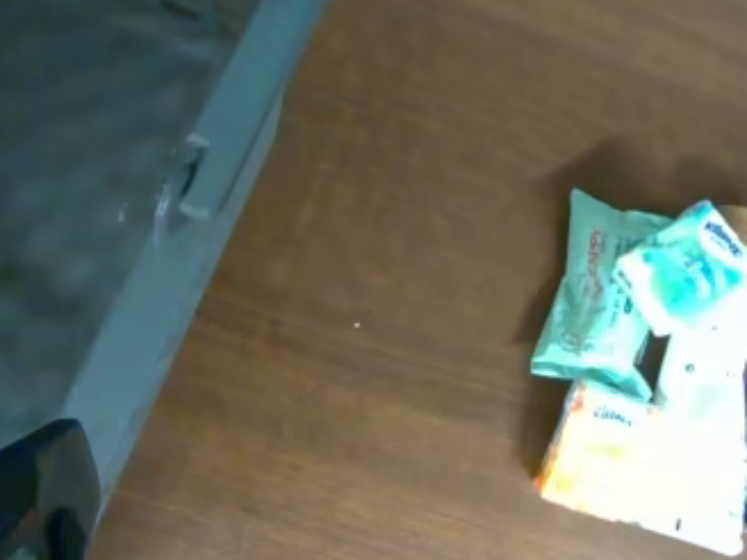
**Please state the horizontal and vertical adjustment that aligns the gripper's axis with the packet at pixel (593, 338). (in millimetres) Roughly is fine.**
right 79 and down 210

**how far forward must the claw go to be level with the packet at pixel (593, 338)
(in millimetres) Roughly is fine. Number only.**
304

